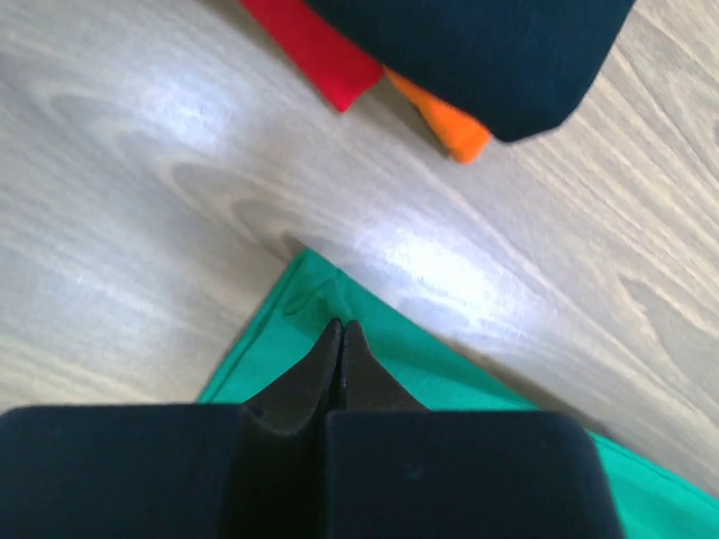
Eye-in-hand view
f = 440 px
Is the distance from the camera to the spot at pixel (442, 292) greater than the distance to the spot at pixel (29, 299)?
(a) No
(b) Yes
Answer:
b
hey which is further back, the spot at pixel (628, 99) or the spot at pixel (198, 312)
(a) the spot at pixel (198, 312)
(b) the spot at pixel (628, 99)
Answer:
b
How far is the spot at pixel (628, 99) away from the spot at pixel (29, 299)?
(a) 52.7 cm
(b) 99.0 cm
(c) 15.0 cm
(d) 28.1 cm
Answer:
d
